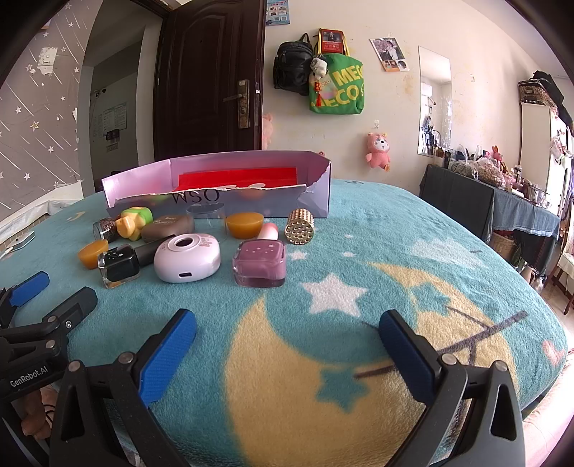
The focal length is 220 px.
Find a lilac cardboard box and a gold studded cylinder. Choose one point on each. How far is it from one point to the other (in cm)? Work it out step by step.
Lilac cardboard box: pixel (148, 185), depth ≈ 33.7 cm
Gold studded cylinder: pixel (300, 229), depth ≈ 18.9 cm
Difference across the image ≈ 28.7 cm
Depth difference = 33.7 - 18.9 = 14.8 cm
Total distance = sqrt(difference across the image^2 + depth difference^2) = sqrt(28.7^2 + 14.8^2) = 32.3 cm
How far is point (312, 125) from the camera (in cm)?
117.7
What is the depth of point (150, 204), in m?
0.227
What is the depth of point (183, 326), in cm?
9.1
